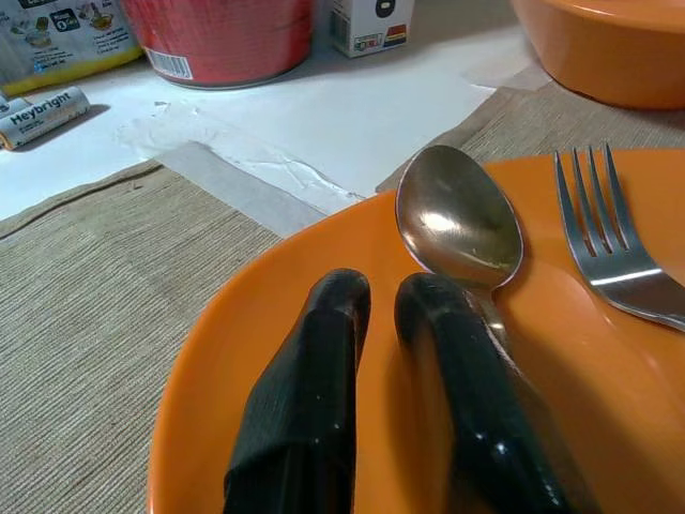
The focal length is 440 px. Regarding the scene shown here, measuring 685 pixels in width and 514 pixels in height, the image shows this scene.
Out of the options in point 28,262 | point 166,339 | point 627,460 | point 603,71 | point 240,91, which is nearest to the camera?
point 627,460

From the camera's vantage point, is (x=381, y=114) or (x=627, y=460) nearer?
(x=627, y=460)

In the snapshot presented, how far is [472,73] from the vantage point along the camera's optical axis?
249 millimetres

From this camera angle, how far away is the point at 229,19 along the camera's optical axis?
0.218 meters

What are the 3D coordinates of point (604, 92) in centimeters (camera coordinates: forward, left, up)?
(21.2, -12.6, 8.1)

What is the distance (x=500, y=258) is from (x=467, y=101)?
127mm

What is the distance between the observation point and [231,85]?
0.806ft

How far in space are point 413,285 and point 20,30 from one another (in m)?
0.259

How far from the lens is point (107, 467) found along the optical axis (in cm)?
10.4

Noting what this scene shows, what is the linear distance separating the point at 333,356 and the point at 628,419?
3.38 inches

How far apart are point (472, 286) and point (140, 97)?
21.7cm

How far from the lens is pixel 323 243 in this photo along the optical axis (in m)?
0.138

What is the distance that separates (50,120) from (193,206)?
4.44 inches

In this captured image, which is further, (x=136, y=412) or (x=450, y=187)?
(x=450, y=187)

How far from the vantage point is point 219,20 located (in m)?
0.218

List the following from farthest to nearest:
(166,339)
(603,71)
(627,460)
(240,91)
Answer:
(240,91)
(603,71)
(166,339)
(627,460)

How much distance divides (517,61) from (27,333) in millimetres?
273

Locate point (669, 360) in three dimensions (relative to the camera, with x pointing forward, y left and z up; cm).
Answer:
(11.7, -8.7, -2.8)

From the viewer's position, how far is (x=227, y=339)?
0.371 feet

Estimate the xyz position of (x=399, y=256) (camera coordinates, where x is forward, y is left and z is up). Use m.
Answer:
(0.137, -0.016, 0.000)

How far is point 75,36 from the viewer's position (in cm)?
24.0

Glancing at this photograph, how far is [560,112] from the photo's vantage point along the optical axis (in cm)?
21.3

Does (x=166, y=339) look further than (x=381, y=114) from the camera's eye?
No
